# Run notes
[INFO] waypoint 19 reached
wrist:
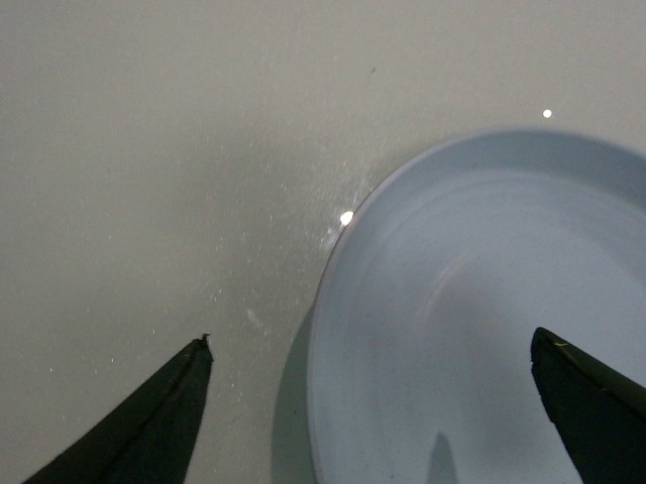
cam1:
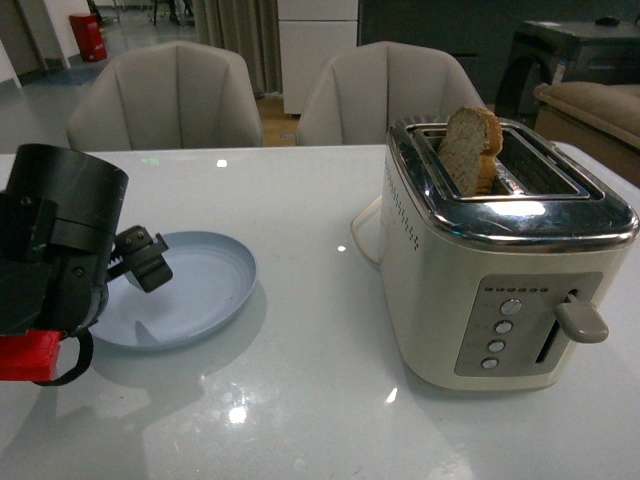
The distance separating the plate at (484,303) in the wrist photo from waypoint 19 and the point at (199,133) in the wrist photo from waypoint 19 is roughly 14.4 cm.
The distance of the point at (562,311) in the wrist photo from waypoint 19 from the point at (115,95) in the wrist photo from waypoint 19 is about 22.0 cm.
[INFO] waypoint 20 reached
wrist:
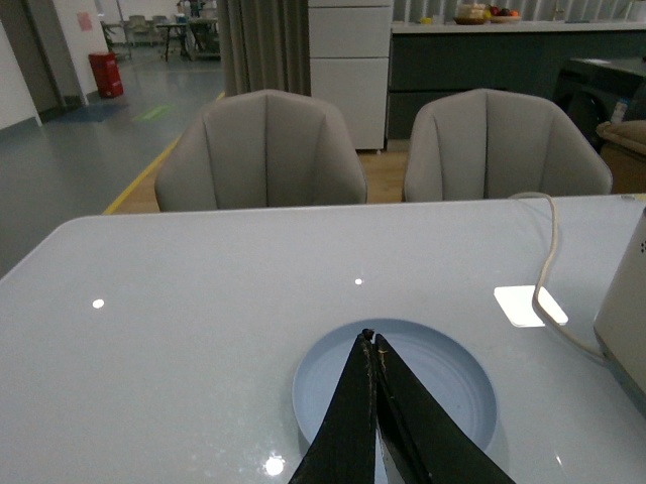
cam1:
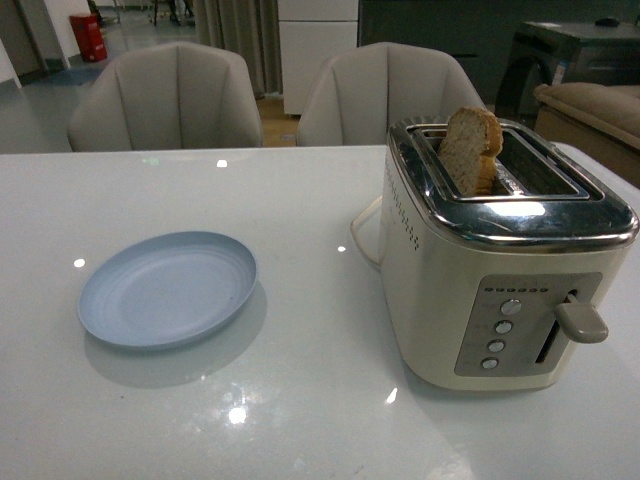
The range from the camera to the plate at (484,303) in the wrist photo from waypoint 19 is 16.3 cm.
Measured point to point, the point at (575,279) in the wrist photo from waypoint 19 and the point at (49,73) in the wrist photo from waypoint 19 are 25.5 cm apart.
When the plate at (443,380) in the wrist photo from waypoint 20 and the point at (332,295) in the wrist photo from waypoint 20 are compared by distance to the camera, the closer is the plate at (443,380) in the wrist photo from waypoint 20.
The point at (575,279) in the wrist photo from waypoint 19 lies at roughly 17.3 cm from the camera.
